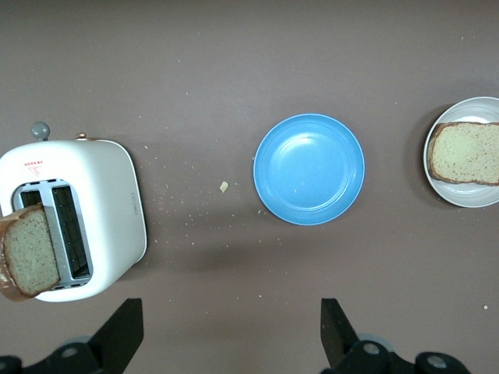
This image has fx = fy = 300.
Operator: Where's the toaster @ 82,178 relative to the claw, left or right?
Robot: left
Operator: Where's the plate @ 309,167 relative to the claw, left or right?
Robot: right
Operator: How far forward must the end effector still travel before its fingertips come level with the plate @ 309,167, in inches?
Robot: 15.4
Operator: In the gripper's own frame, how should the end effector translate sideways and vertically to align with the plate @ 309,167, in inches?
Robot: right by 4.4, then up by 2.8
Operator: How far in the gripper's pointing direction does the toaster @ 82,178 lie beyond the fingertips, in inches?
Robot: 9.3
